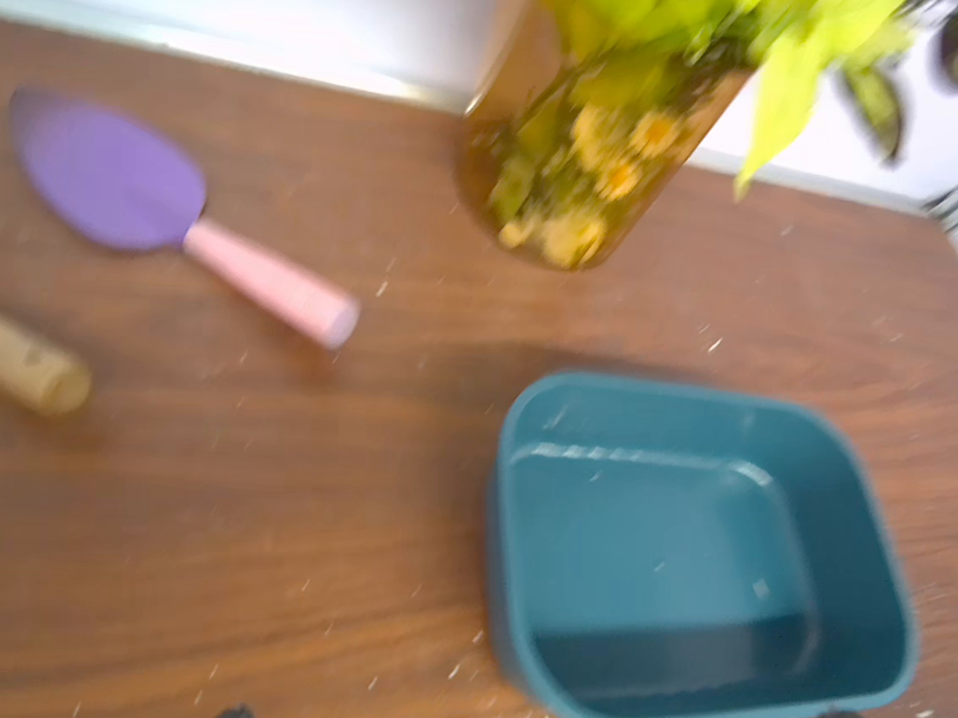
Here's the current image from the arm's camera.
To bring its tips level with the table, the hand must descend 204 mm.
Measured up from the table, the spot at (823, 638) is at 16 mm.
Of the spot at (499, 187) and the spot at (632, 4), the spot at (499, 187) is lower.
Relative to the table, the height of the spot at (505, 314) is 0 mm.
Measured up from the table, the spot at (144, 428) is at 0 mm.
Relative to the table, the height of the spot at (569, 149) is 85 mm.
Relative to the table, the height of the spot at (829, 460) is 58 mm.
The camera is 304 mm above the table.
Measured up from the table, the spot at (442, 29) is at 37 mm.
